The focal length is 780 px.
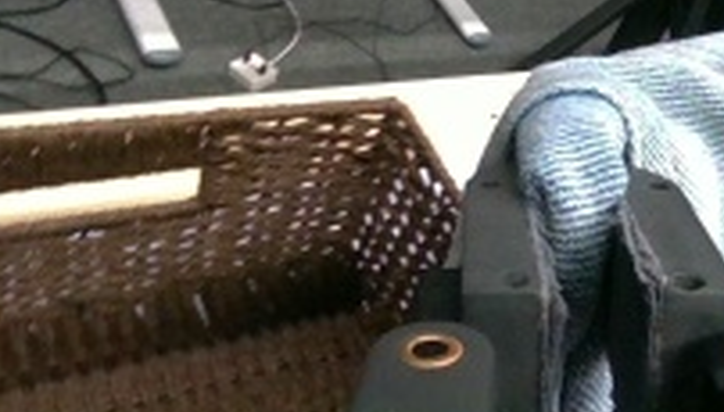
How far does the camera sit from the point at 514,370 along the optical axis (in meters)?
0.079

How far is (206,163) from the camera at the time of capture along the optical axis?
33.5 centimetres

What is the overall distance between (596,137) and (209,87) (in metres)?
1.467

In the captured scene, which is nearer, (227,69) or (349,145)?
(349,145)

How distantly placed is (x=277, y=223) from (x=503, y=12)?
68.51 inches

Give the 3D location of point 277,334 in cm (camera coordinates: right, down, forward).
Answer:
(-3.9, 6.3, 39.6)

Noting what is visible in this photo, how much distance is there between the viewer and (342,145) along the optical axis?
36.0cm

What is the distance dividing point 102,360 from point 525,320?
1.054 ft

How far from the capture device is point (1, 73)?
1416 mm

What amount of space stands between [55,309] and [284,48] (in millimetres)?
1335

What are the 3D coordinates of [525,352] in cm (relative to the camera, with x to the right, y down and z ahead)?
(1.7, 1.5, 7.8)

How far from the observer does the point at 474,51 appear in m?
1.835

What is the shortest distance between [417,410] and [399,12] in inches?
73.27

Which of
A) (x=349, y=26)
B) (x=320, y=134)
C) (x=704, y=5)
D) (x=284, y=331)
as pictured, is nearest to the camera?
(x=320, y=134)

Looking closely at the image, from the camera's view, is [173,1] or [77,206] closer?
[77,206]

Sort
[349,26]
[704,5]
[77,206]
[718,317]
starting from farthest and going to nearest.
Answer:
[349,26], [704,5], [77,206], [718,317]

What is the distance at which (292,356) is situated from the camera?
15.32 inches

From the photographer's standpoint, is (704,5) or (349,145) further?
(704,5)

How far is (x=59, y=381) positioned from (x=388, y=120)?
0.585ft

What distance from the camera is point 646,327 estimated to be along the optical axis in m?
0.076

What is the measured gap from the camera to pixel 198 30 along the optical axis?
1.617 metres

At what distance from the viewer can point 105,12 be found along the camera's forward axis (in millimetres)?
1584

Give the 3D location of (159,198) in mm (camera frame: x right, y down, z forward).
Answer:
(-112, -5, 468)
